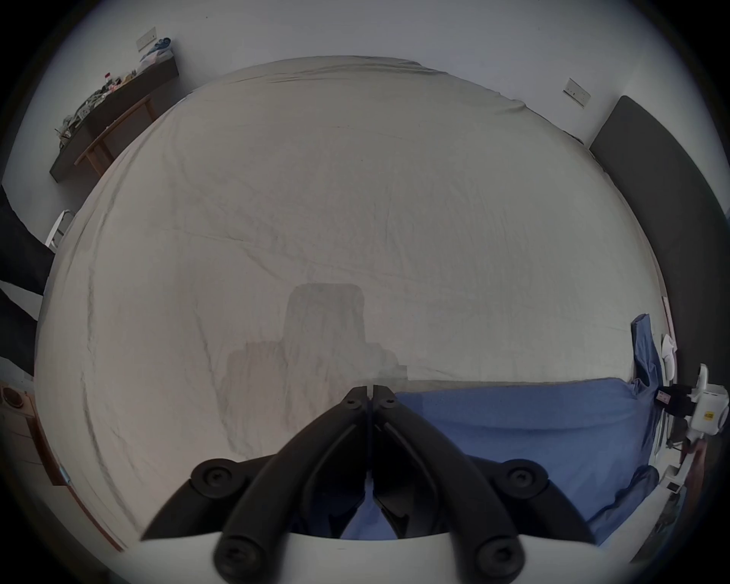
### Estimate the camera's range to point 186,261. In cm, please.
15.5

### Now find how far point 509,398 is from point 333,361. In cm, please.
14.0

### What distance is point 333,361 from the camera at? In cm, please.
13.8

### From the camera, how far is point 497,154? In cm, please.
26.4

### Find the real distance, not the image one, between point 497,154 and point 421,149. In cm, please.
15.2

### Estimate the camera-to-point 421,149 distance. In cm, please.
23.7

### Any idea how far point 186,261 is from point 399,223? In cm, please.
20.1

